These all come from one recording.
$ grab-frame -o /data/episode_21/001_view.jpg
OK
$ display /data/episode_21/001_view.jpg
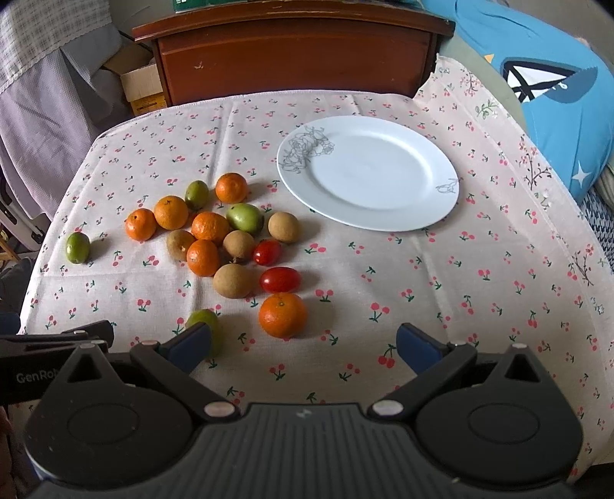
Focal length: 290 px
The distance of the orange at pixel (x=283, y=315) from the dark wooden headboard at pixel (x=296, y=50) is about 0.394 m.
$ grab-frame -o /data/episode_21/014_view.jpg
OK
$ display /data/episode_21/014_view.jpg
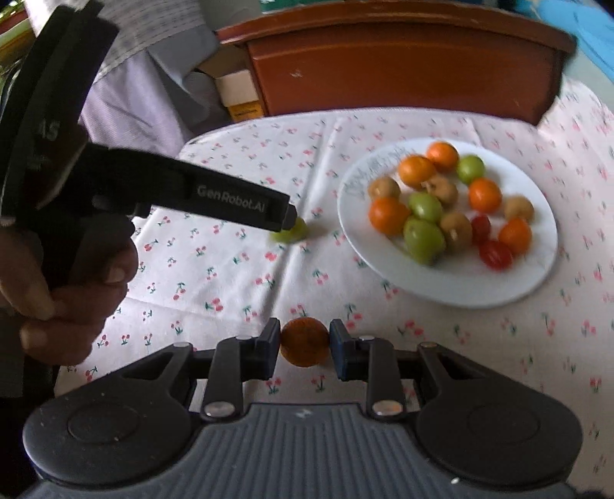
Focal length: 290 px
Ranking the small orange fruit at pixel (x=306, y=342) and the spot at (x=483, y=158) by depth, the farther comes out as the spot at (x=483, y=158).
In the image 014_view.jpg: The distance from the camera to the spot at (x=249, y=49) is 0.326 m.
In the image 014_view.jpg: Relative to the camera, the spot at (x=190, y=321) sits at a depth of 0.221 m.
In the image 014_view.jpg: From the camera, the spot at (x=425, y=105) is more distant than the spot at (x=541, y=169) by 0.095 m.
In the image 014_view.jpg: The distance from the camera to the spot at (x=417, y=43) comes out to 0.261 m.
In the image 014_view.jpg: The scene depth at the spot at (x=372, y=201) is 0.240 m.
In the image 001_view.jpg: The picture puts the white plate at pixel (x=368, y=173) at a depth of 0.302 m.
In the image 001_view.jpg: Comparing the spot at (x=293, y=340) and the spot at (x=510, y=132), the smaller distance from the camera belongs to the spot at (x=293, y=340).
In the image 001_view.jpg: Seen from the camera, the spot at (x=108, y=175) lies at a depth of 0.316 m.
